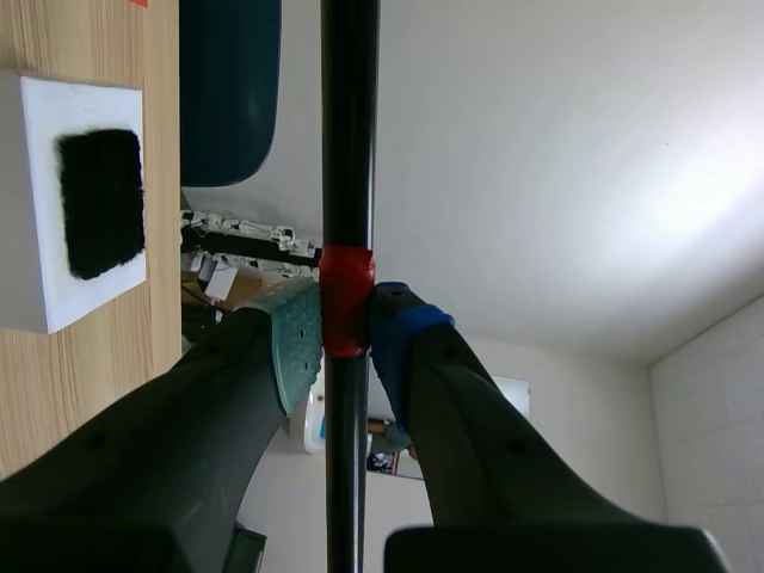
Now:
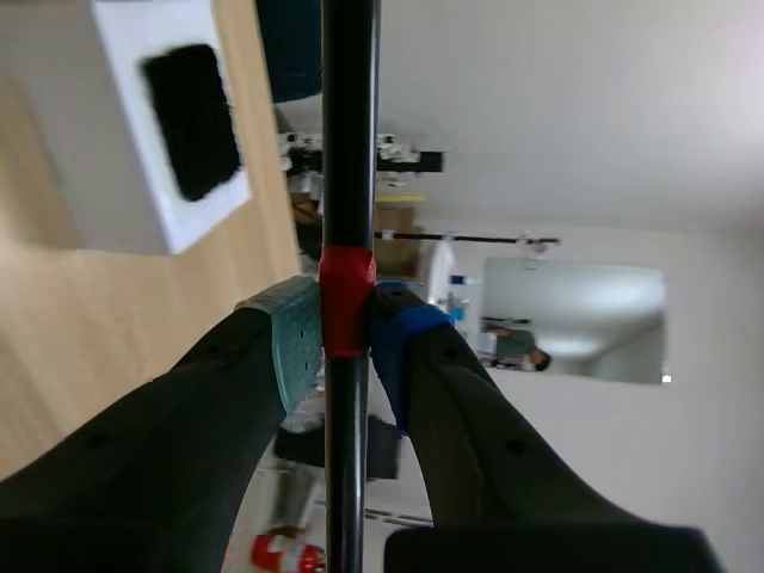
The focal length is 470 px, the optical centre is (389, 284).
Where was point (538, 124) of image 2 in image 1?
[428, 239]
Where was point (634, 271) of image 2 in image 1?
[504, 381]
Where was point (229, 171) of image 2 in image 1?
[131, 253]
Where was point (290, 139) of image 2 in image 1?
[185, 216]
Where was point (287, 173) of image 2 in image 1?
[177, 250]
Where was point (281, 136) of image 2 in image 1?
[177, 213]
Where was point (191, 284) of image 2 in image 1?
[55, 364]
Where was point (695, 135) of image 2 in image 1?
[556, 267]
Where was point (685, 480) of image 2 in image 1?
out of view
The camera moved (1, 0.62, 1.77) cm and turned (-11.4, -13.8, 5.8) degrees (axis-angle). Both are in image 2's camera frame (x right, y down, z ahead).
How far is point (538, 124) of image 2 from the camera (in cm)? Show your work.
In image 1: (428, 239)
Lens distortion: small
Corrected for the turn = (428, 239) rotated by (11.4, 13.8, -5.8) degrees = (541, 126)
Parallax in x = 541 - 538 = 3 px, too small to triangulate
Depth by eye ≈ 185.2 cm
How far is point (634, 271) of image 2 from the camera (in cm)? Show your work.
In image 1: (504, 381)
Lens distortion: small
Corrected for the turn = (504, 381) rotated by (11.4, 13.8, -5.8) degrees = (636, 271)
Parallax in x = 636 - 634 = 2 px, too small to triangulate
Depth by eye ≈ 262.6 cm
